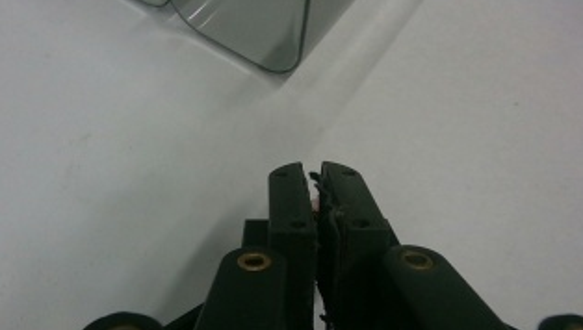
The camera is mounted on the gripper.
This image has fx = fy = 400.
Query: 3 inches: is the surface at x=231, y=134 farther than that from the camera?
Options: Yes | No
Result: Yes
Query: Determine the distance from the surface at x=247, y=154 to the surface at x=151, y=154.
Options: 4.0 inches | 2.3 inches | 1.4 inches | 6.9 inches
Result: 1.4 inches
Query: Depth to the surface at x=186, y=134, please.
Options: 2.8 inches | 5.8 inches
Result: 5.8 inches
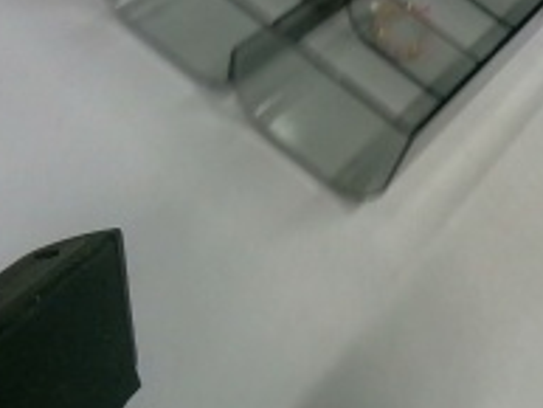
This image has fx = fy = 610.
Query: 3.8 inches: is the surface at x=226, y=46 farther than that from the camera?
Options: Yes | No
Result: Yes
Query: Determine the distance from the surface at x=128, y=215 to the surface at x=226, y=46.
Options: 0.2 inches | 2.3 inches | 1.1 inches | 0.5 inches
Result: 2.3 inches
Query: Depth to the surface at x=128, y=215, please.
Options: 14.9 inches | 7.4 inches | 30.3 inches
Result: 7.4 inches
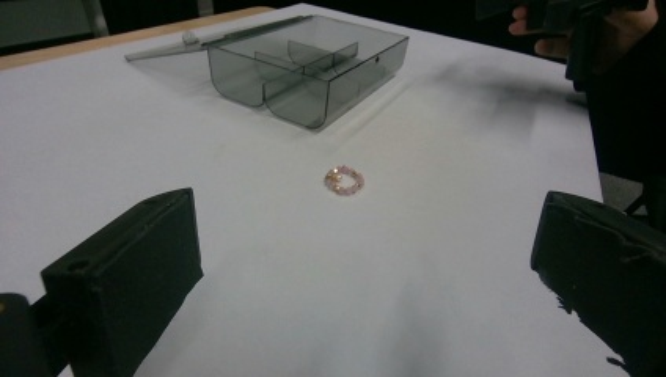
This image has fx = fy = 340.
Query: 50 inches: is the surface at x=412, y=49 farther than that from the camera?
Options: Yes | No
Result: No
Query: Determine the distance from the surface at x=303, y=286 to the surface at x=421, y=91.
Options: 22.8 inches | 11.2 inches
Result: 11.2 inches
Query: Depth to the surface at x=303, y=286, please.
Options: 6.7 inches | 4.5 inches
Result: 6.7 inches
